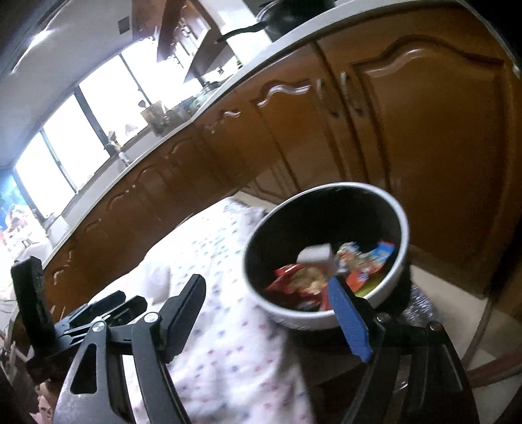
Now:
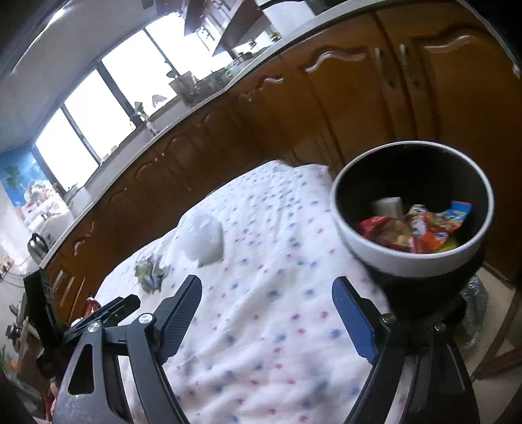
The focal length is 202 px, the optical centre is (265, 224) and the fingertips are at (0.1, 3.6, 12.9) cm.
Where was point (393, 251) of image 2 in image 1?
[290, 311]
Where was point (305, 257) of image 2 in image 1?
[222, 303]
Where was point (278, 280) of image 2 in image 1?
[202, 321]
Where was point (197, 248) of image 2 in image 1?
[149, 289]
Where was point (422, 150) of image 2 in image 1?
[343, 192]
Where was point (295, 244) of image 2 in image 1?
[216, 290]
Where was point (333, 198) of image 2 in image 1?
[243, 258]
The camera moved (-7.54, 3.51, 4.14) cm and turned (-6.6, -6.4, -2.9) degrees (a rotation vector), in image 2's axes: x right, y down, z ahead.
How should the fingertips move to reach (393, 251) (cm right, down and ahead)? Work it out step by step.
Match in image 1: (290, 311)
Lens distortion: too large to triangulate
Depth by eye ≈ 13.3 cm
Right of the camera ≈ 10.0 cm
Down from the camera ≈ 2.1 cm
From the fingertips = (right, down, depth) - fingertips = (10.0, 2.1, 13.3) - (0.1, 3.6, 12.9) = (9.9, -1.5, 0.4) cm
Between the fingers? no
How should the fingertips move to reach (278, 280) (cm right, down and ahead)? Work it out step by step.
Match in image 1: (202, 321)
Lens distortion: too large to triangulate
Depth by eye ≈ 20.9 cm
Right of the camera ≈ 1.4 cm
Down from the camera ≈ 6.0 cm
From the fingertips = (right, down, depth) - fingertips = (1.4, 6.0, 20.9) - (0.1, 3.6, 12.9) = (1.3, 2.4, 8.0) cm
Between the fingers? no
